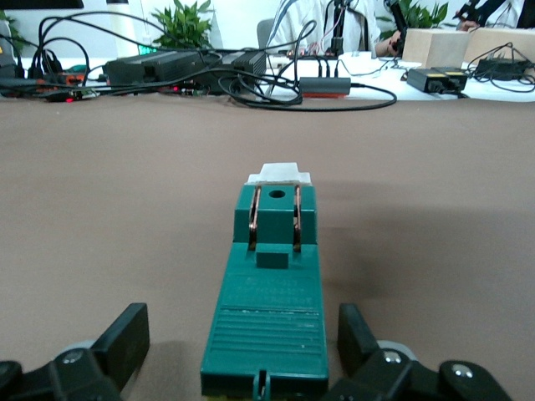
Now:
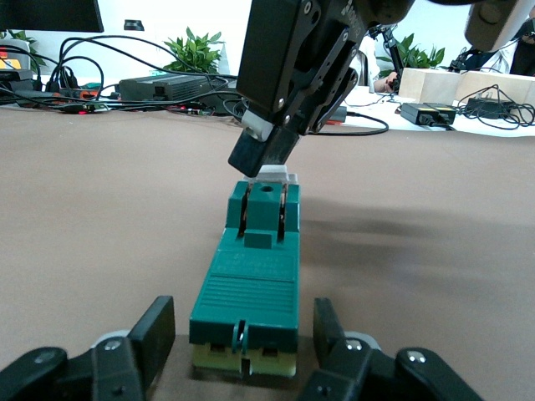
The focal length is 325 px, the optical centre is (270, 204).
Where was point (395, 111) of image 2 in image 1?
[401, 78]
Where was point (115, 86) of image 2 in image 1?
[103, 67]
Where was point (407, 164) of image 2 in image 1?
[421, 141]
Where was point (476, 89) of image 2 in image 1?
[487, 49]
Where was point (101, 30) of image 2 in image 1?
[81, 6]
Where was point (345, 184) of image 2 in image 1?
[357, 169]
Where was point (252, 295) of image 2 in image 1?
[271, 333]
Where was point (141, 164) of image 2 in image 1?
[135, 158]
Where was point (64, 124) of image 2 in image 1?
[51, 114]
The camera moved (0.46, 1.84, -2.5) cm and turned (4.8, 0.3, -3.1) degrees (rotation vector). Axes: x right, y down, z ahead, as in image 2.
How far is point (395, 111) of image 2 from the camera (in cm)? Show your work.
In image 1: (401, 78)
Lens distortion: small
Without the rotation = (401, 78) rotated by (-4.8, -0.3, 3.1) degrees = (401, 116)
Parallax in x = 401 - 395 = 6 px, too small to triangulate
Depth by eye ≈ 79.5 cm
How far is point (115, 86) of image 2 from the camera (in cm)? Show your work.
In image 1: (103, 67)
Lens distortion: small
Without the rotation = (103, 67) rotated by (-4.8, -0.3, 3.1) degrees = (113, 89)
Parallax in y = 89 - 86 = 3 px, too small to triangulate
Depth by eye ≈ 85.2 cm
